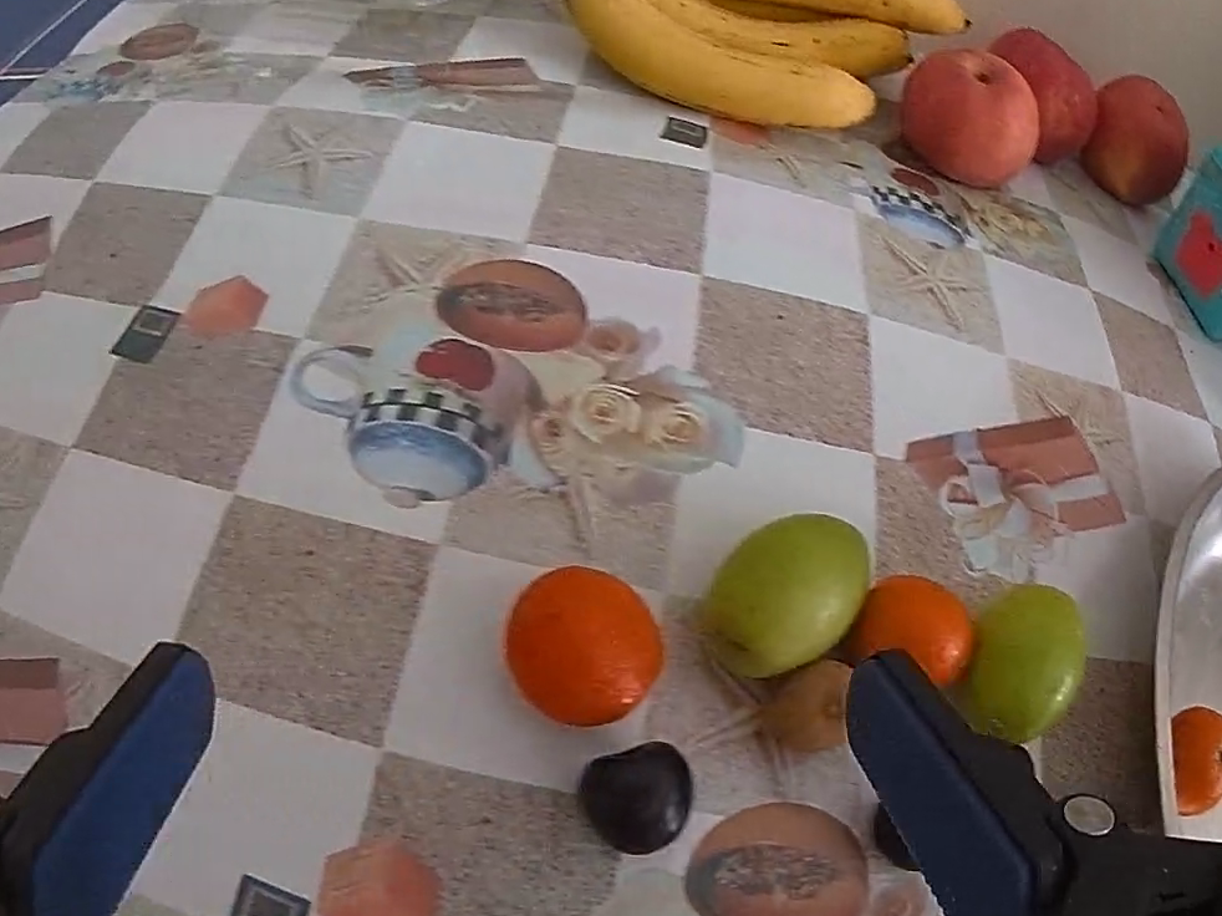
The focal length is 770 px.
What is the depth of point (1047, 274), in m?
0.295
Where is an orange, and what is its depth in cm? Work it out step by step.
Location: (583, 640)
Endpoints: (516, 602), (647, 690)
Apparent size = sqrt((647 - 516)**2 + (690 - 602)**2) = 158 px
Real size ~ 3.8 cm
Depth = focal length * real size / apparent size = 770 * 3.8 / 158 = 18.5 cm
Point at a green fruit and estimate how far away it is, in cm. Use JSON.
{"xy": [783, 601], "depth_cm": 17.8}
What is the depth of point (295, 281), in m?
0.269
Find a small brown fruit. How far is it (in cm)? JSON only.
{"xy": [804, 713], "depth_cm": 17.6}
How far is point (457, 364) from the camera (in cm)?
25.2
